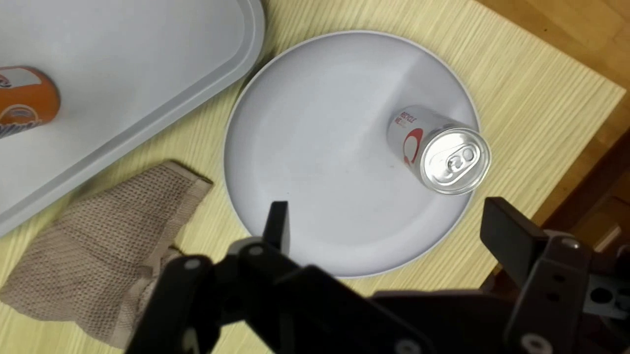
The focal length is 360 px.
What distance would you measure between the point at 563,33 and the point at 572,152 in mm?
868

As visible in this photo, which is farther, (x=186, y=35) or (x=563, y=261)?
(x=186, y=35)

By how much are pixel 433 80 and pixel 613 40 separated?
1067 mm

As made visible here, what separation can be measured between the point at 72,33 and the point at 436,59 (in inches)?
13.21

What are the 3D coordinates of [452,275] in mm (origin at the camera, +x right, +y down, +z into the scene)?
(164, 126, 441)

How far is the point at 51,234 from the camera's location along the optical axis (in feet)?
1.202

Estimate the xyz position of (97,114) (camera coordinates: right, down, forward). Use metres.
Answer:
(-0.217, -0.058, 0.354)

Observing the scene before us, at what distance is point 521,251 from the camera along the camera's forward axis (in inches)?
5.06

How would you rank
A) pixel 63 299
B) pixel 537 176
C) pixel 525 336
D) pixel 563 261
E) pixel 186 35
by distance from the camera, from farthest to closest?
pixel 537 176
pixel 63 299
pixel 186 35
pixel 563 261
pixel 525 336

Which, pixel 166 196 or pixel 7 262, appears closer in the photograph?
pixel 166 196

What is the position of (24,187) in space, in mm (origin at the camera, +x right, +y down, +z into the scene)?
(-308, 15, 377)

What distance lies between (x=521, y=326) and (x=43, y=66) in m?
0.419

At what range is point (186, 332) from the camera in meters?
0.082

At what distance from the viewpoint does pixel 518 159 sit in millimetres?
390

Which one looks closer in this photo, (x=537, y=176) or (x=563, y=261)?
(x=563, y=261)

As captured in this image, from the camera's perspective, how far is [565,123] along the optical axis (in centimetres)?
37.8

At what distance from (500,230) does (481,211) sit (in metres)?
0.291

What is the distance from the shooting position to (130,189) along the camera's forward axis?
356mm

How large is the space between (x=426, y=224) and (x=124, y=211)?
32.1 centimetres

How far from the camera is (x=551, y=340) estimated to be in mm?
70

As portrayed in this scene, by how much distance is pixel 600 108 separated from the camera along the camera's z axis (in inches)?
14.72

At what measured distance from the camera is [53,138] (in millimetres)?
361

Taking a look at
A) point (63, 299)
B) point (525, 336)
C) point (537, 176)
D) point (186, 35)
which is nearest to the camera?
point (525, 336)
